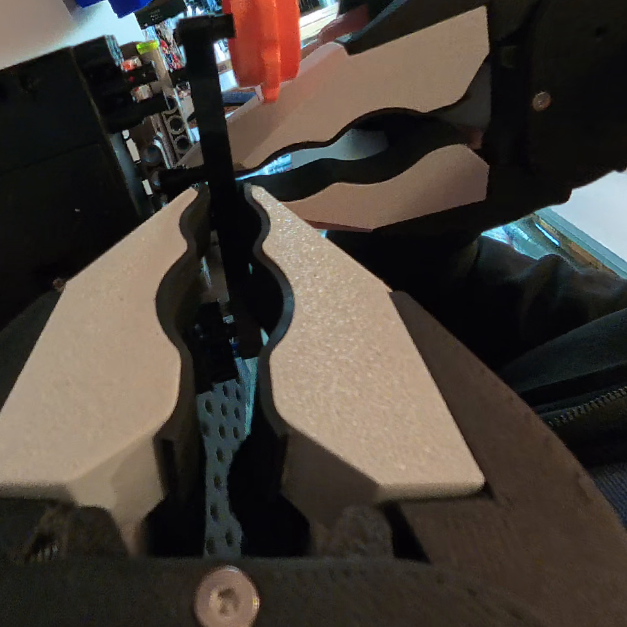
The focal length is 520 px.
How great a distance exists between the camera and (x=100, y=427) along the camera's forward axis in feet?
0.226

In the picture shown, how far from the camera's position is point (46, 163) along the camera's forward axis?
114 mm

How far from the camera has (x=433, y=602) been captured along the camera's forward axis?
5.6cm

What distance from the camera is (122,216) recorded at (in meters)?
0.127

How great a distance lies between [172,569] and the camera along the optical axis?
0.177ft

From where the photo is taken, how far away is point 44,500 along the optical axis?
61mm

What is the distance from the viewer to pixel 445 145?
0.545 feet
